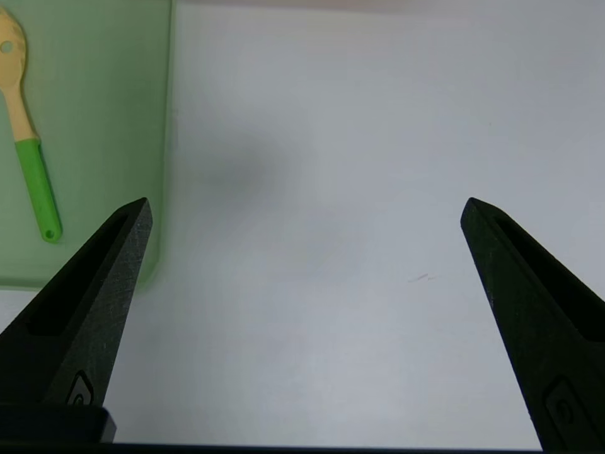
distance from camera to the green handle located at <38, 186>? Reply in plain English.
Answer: From the lens, the green handle located at <38, 186> is about 28.4 cm away.
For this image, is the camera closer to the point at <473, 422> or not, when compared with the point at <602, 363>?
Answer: no
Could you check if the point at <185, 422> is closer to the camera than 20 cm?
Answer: no
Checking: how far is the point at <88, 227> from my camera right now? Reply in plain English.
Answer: The camera depth at the point at <88, 227> is 29.7 cm.
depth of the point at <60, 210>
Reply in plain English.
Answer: The z-distance from the camera to the point at <60, 210> is 29.5 cm.
